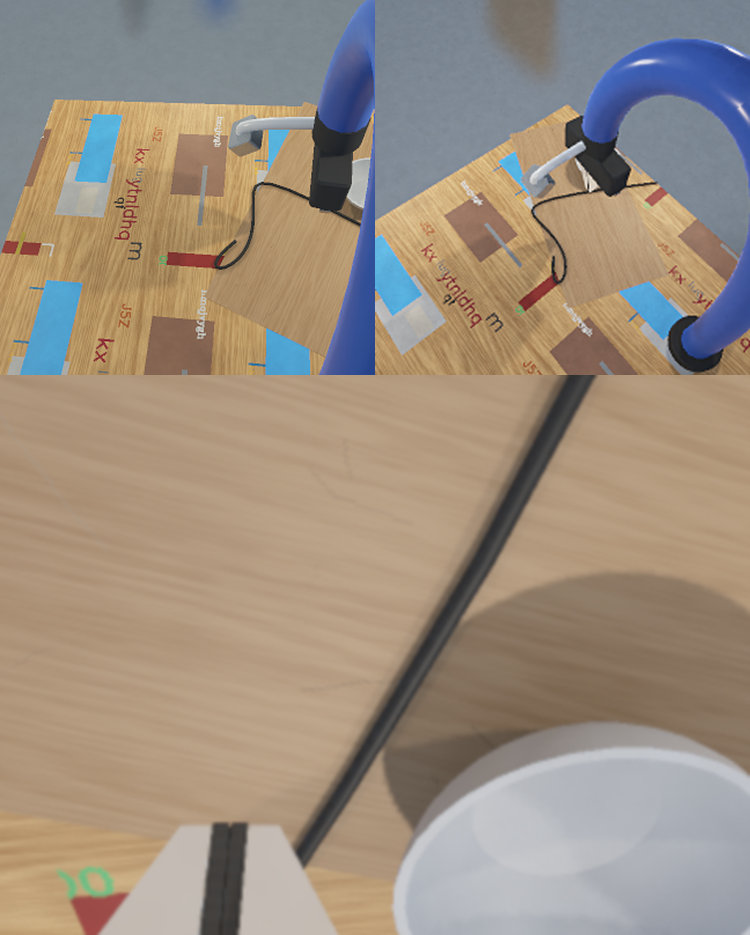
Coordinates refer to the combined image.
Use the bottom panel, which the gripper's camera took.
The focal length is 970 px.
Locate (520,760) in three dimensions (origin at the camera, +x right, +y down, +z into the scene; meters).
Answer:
(0.033, 0.024, 0.218)

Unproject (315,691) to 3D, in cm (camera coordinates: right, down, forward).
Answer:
(-1.5, 0.9, 24.1)

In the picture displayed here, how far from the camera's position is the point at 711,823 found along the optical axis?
0.257 m

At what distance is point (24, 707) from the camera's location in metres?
0.239

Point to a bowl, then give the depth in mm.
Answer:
(590, 868), 278 mm

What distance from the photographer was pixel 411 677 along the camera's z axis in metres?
0.234

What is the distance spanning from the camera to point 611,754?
0.698 ft

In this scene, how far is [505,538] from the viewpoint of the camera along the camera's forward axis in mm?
213

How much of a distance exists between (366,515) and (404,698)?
48 mm

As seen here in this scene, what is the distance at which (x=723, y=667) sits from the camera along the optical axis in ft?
0.797

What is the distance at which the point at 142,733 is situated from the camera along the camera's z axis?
9.68 inches

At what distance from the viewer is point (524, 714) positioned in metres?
0.249
